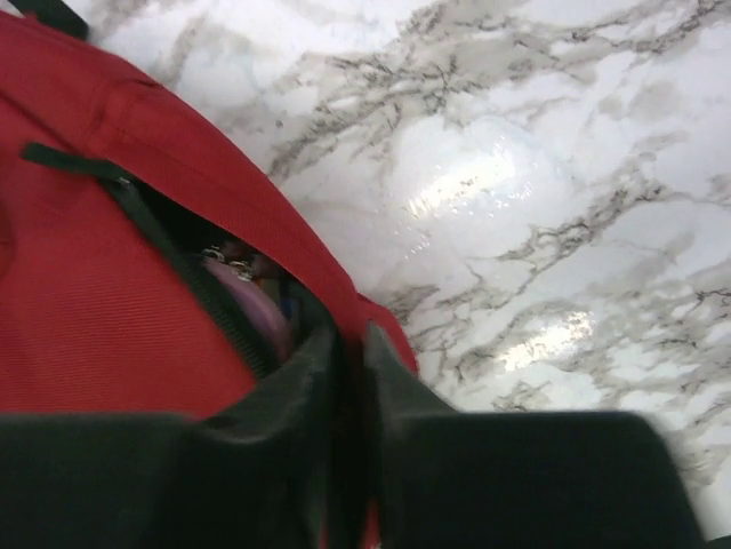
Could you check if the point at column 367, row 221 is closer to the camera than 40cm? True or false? true
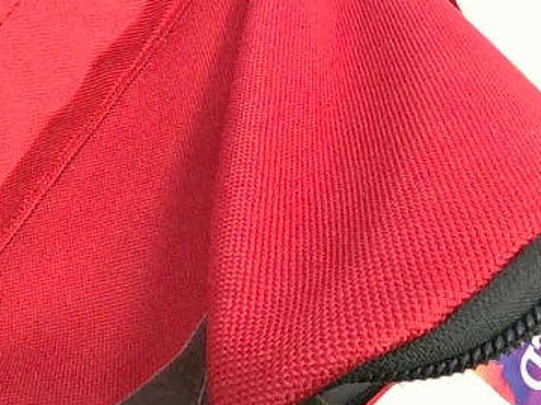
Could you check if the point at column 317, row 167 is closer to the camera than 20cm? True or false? true
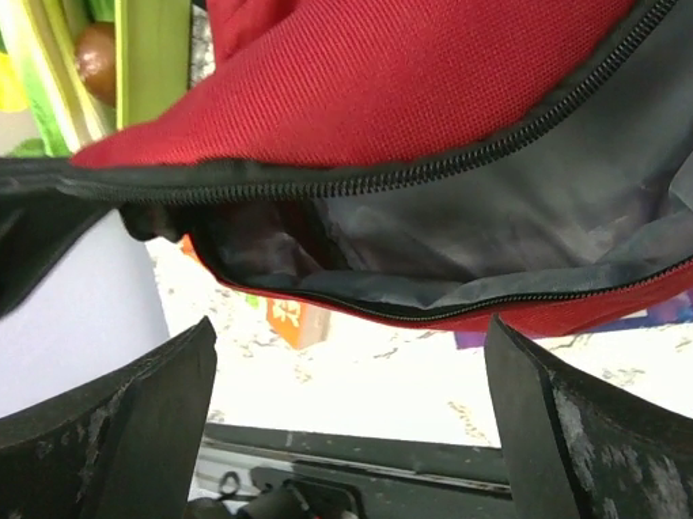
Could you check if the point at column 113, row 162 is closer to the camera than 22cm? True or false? true
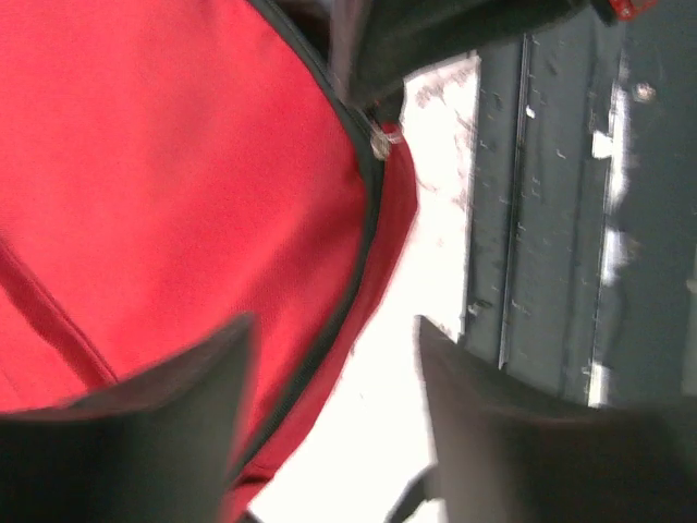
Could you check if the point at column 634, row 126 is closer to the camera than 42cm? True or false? true
